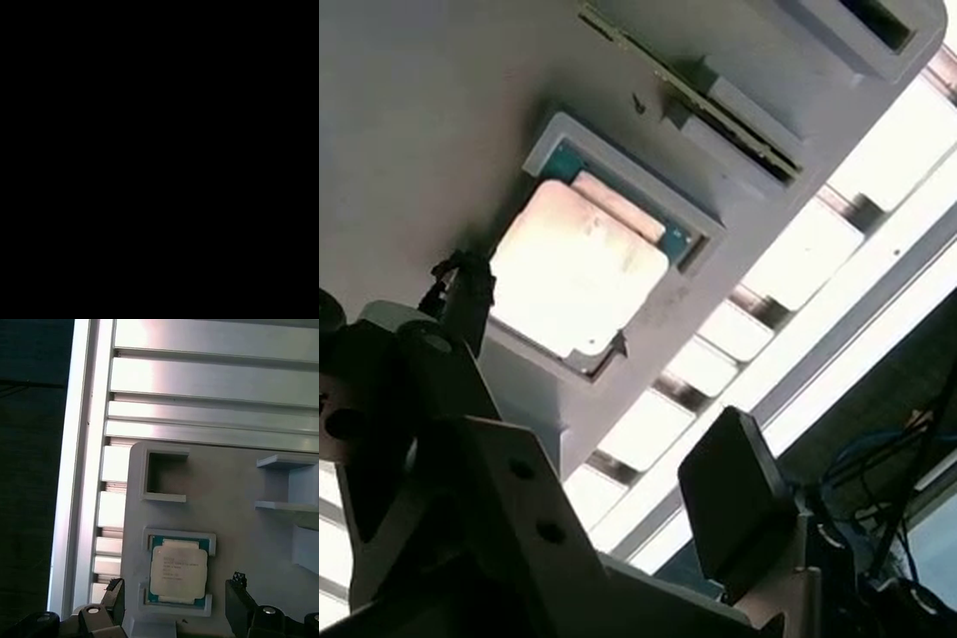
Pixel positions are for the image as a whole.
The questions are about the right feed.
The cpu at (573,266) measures 4.3 cm across.
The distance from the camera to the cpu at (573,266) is 18.9 cm.
